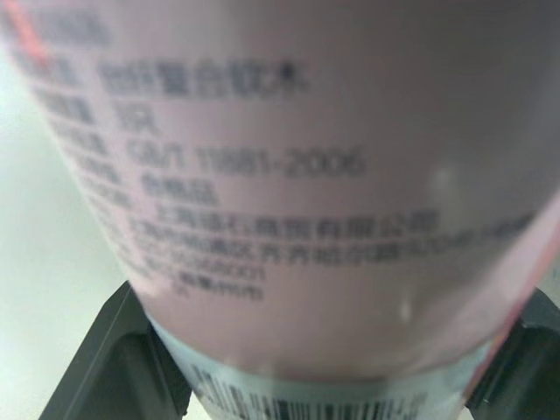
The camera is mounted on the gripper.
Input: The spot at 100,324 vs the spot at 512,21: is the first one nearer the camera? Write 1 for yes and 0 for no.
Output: 0
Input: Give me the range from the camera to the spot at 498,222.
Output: 0.047 m
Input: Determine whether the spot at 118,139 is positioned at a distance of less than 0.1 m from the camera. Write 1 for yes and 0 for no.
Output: 1
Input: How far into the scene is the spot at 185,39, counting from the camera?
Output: 0.037 m
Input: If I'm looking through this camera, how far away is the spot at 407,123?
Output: 0.038 m
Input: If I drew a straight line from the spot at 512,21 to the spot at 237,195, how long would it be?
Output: 0.035 m
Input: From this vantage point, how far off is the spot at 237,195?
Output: 0.044 m
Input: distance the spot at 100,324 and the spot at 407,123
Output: 0.060 m
